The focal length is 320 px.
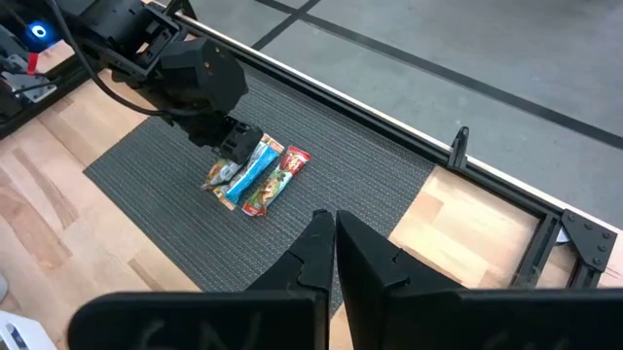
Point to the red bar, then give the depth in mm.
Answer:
[279,178], 487 mm

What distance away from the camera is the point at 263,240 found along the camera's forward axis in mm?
457

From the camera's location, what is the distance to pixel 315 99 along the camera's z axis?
584 millimetres

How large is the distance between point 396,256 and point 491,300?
0.037 meters

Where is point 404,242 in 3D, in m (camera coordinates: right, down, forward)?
(0.131, 0.097, 0.437)

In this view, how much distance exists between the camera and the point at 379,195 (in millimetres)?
475

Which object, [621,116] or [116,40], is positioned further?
[621,116]

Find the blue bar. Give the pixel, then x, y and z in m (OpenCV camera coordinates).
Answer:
(251, 171), at (-0.088, -0.001, 0.487)

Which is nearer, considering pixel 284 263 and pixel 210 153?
pixel 284 263

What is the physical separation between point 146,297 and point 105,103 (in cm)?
73.1

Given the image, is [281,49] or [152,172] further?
[281,49]

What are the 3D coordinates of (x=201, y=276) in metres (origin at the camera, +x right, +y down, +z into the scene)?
(-0.150, 0.145, 0.439)

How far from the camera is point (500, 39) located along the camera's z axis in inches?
73.23

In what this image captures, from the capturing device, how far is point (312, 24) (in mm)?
2078

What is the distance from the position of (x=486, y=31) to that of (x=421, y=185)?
1903mm

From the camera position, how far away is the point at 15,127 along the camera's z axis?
61.6cm

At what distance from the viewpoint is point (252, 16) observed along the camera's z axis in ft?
7.167

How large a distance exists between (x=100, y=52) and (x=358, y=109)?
1.238ft

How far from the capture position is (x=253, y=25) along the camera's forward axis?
6.964ft
